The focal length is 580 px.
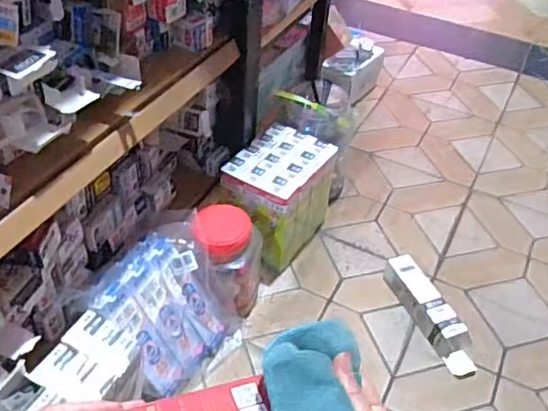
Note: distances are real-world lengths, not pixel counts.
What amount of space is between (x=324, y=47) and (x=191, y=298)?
65.6 cm

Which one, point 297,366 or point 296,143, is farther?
point 296,143

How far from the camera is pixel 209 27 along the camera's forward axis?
33.35 inches

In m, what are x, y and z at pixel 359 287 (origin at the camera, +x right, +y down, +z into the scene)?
(0.151, 0.144, 1.037)

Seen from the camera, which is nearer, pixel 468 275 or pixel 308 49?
pixel 468 275

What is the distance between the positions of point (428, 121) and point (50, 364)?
1059 millimetres

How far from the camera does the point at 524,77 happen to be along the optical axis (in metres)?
1.590

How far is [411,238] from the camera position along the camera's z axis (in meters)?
1.141

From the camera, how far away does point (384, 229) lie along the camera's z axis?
3.774 feet

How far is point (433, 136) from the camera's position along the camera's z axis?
139.2 cm

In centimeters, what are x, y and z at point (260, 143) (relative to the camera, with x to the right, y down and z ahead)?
(-2.3, -11.0, 103.8)

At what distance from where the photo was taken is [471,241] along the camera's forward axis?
1.137 metres

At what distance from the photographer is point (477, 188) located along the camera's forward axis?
49.52 inches

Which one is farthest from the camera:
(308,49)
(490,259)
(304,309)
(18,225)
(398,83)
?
(398,83)

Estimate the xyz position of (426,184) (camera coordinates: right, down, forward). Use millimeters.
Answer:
(326, -45, 1262)

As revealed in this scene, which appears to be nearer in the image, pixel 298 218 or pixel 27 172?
pixel 27 172

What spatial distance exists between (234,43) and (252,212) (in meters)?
0.275

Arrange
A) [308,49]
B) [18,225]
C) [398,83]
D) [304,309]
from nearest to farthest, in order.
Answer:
1. [18,225]
2. [304,309]
3. [308,49]
4. [398,83]

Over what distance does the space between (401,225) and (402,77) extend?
1.792ft

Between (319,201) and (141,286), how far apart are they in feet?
1.270

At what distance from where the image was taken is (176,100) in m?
0.793

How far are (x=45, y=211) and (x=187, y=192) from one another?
0.423 metres

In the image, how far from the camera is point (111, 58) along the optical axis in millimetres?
730
